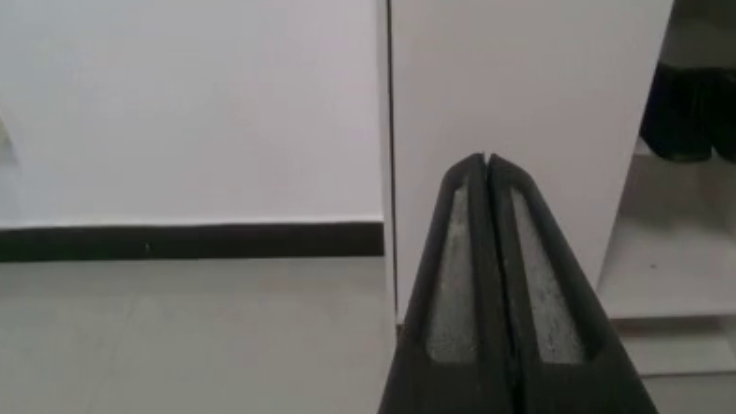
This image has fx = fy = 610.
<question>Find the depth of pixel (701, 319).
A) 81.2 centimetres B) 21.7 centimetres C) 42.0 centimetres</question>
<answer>A)</answer>
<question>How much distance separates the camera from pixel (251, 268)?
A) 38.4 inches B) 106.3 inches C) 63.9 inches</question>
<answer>A)</answer>
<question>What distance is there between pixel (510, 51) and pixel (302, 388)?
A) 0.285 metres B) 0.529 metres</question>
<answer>B)</answer>
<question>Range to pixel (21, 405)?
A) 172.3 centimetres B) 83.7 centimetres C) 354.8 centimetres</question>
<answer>B)</answer>
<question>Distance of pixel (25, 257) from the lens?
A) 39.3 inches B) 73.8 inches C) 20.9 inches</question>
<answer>A)</answer>
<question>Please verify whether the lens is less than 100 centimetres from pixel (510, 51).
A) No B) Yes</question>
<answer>B)</answer>
